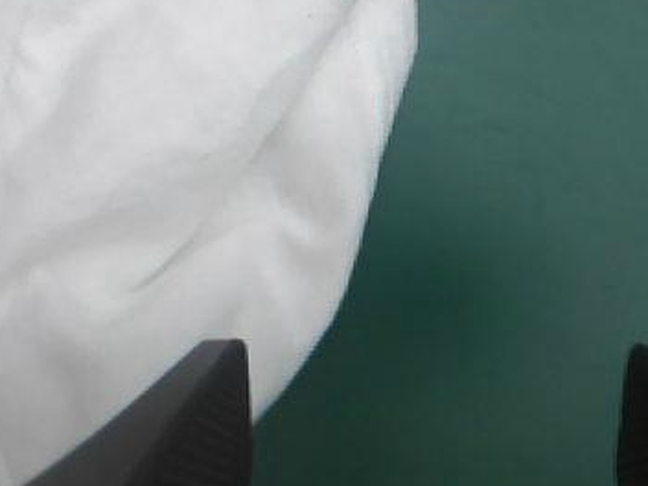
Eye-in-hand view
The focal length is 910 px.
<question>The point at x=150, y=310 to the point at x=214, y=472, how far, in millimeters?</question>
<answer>Somewhere around 87 mm.</answer>
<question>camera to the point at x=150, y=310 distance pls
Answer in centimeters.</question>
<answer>It's 19 cm away.</answer>
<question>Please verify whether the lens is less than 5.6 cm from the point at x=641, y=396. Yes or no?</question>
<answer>no</answer>
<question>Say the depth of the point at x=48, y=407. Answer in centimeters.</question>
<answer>Maybe 19 cm.</answer>
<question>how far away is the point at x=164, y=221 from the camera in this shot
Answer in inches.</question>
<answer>Its depth is about 8 in.</answer>
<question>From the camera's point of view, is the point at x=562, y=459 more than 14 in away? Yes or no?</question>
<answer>no</answer>
